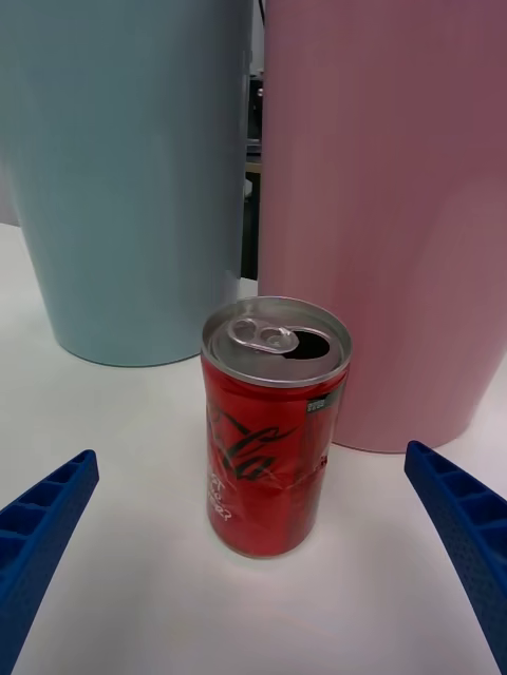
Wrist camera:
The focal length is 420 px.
From the can seen at (x=275, y=421) to the light blue bin seen at (x=126, y=179) it is 15.5 centimetres.
To fit around the can, the fingers should spread 4.6 centimetres.
Comparing the can and the light blue bin, the more distant object is the light blue bin.
The real-world length of the can comes to approximately 10.9 centimetres.
